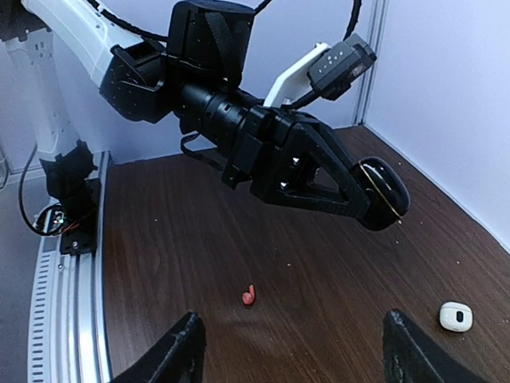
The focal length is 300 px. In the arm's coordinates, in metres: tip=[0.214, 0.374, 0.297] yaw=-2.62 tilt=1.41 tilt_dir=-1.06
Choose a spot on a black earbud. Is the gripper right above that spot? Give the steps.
Black earbud: at (384, 187)
Where the gripper would land: below the image
Error right in the image: about 0.069 m
Error up in the image: about 0.120 m
Image right, in the arm's axes = (cos(yaw), sin(yaw)) = (cos(-2.62), sin(-2.62)) = (-0.867, -0.498)
Image up, in the arm's axes = (-sin(yaw), cos(yaw)) = (0.498, -0.867)
Move = error right * image right + error up * image up = 0.069 * (-0.867, -0.498) + 0.120 * (0.498, -0.867) = (0.000, -0.138) m
Target = tip + move = (0.214, 0.374) + (0.000, -0.138) = (0.214, 0.236) m
Distance to move = sqrt(0.000^2 + (-0.138)^2) = 0.138 m
Lined up (within 0.02 m)? 0.138 >= 0.02, so no
